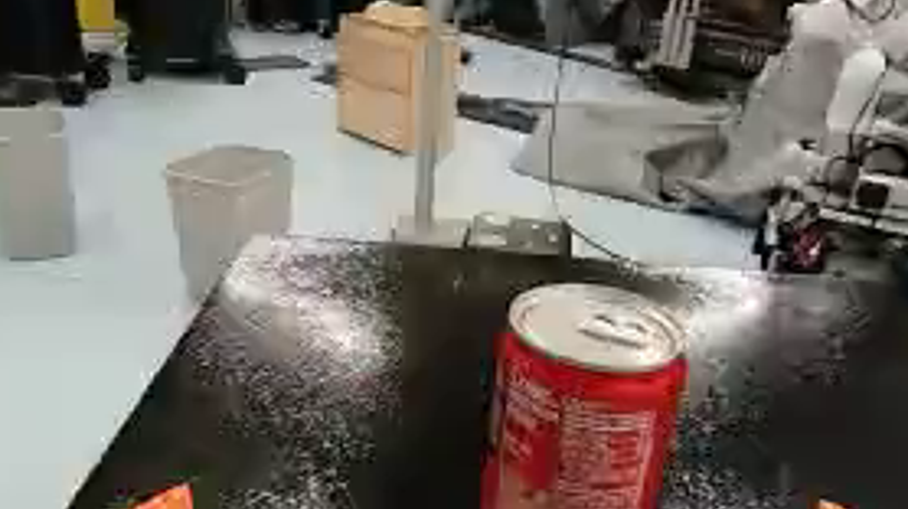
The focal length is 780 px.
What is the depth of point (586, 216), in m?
3.108
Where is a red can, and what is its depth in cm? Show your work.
Pixel: (592, 357)
Edges: (490, 444), (665, 465)
Size in pixels = sqrt((665 - 490)**2 + (465 - 444)**2) = 176 px
Actual size ~ 5.4 cm
Distance from the camera = focal length * actual size / size in pixels = 780 * 5.4 / 176 = 23.9 cm
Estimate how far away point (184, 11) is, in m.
4.469
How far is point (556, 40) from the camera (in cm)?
782.0
